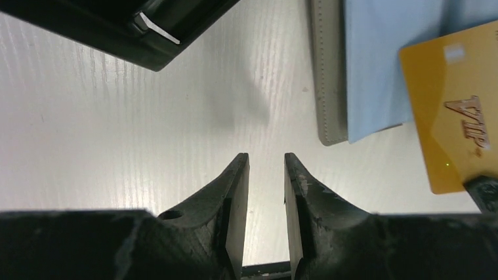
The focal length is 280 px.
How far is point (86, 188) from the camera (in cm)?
16.1
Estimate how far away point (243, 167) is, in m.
0.121
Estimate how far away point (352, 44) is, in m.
0.151
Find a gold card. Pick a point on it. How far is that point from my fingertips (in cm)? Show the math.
Where the fingertips would meet: at (265, 159), depth ~ 14.9 cm
Gold card: at (462, 68), depth ~ 14.8 cm
Forward = object depth - fingertip depth = 14.8 - 14.9 = -0.1 cm
Right of the fingertips ~ 10.4 cm
Down from the fingertips ~ -4.8 cm
Distance = sqrt(forward**2 + right**2 + down**2) = sqrt((-0.1)**2 + 10.4**2 + (-4.8)**2) = 11.5 cm
